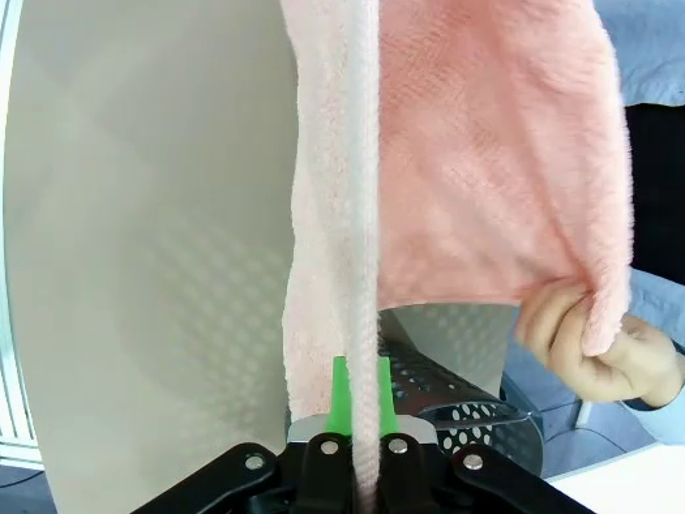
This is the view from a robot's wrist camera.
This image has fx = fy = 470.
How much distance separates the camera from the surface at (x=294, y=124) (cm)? The surface at (x=294, y=124) sits about 45.6 cm away.
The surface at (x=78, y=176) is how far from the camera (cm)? It's about 41.4 cm away.
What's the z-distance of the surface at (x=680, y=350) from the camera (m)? It's roughly 0.344 m from the lens.
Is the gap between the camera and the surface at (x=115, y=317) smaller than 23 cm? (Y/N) N
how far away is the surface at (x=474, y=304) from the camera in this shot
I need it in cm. Around 54.6 cm.
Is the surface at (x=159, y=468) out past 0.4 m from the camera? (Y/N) Y
